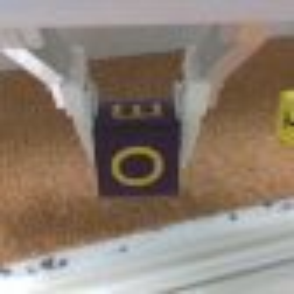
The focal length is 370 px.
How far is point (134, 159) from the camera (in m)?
0.162
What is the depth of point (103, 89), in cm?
37.0
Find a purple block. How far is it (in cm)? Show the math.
Location: (138, 145)
Opposite edges: (136, 103), (136, 194)
Size in the image = 194 - 103 = 91 px
Real size ~ 4.2 cm
Distance from the camera = focal length * real size / size in the image = 370 * 4.2 / 91 = 17.1 cm
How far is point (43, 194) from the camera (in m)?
0.224
